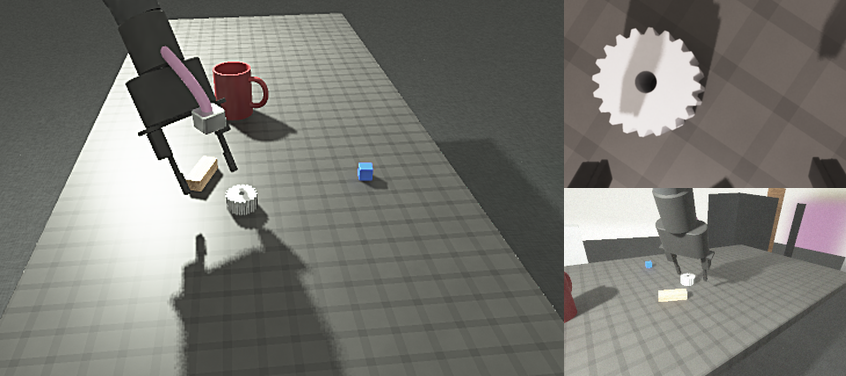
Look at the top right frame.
Operator: How far is the gear displaced sideways from the gripper fingers? Give it in centimeters. Return JSON. Positive means right.
Robot: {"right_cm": -3.0}
Operator: How far forward must the end effector still travel before its fingertips draw even with the gear? Give it in centimeters. Return JSON.
Robot: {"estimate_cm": 3.2}
Operator: Do the fingers need to come up or go down in the wrist cam's view to aim at the gear? Return JSON.
Robot: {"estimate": "up"}
